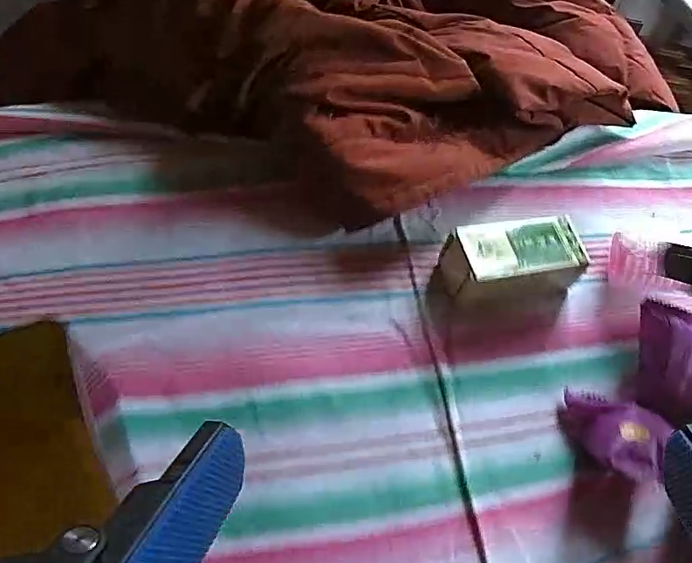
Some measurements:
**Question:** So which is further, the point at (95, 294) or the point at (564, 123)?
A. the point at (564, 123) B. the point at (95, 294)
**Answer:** A.

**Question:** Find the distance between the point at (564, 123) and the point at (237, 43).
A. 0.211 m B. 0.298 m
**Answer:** A.

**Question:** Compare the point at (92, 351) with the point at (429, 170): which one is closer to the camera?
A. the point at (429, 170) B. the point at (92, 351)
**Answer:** B.

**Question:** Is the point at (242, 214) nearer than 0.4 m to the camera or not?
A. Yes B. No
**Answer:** A.

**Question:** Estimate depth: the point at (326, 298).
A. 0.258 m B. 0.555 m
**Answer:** A.

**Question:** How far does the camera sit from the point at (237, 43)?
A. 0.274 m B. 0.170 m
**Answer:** A.

